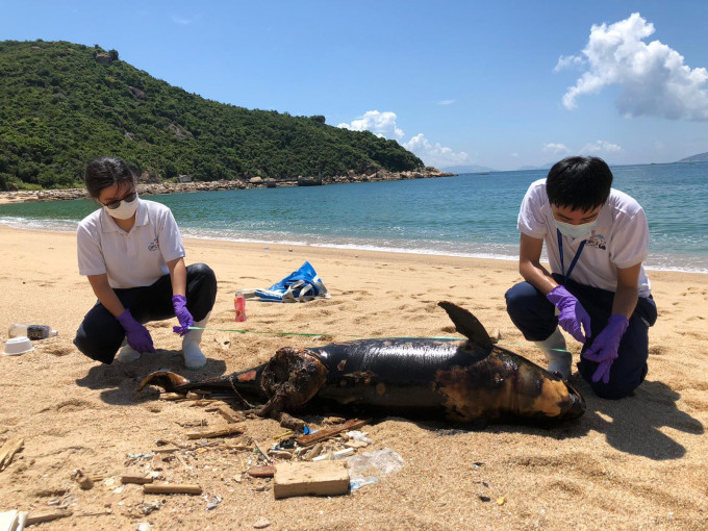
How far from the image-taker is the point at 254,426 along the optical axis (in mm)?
2980

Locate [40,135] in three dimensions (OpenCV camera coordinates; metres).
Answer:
(-36.54, -15.09, 56.91)

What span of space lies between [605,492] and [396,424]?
114cm

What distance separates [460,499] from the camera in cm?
218

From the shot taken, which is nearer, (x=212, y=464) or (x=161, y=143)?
(x=212, y=464)

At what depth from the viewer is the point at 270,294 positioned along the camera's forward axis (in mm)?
6141

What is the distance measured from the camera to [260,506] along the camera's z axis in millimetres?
2129

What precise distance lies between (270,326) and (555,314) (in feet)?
9.12

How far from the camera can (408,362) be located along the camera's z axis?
3092 mm

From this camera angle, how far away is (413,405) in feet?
9.96

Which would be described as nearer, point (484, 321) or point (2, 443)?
point (2, 443)

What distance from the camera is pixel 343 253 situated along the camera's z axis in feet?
37.9

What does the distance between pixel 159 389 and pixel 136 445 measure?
35.7 inches

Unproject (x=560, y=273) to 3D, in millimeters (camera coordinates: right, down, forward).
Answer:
(1553, 59, 3674)

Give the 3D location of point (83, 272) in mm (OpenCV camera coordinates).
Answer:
(-2039, 51, 3689)

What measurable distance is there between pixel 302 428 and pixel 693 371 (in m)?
2.97

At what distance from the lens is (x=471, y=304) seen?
19.2 feet

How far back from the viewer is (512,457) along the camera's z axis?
98.7 inches

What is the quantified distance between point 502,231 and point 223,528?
1443 centimetres

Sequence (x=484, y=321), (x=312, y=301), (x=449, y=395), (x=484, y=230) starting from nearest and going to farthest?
1. (x=449, y=395)
2. (x=484, y=321)
3. (x=312, y=301)
4. (x=484, y=230)

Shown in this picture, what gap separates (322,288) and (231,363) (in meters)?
2.42

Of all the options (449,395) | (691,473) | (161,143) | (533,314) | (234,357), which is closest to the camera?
(691,473)

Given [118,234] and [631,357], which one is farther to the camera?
[118,234]
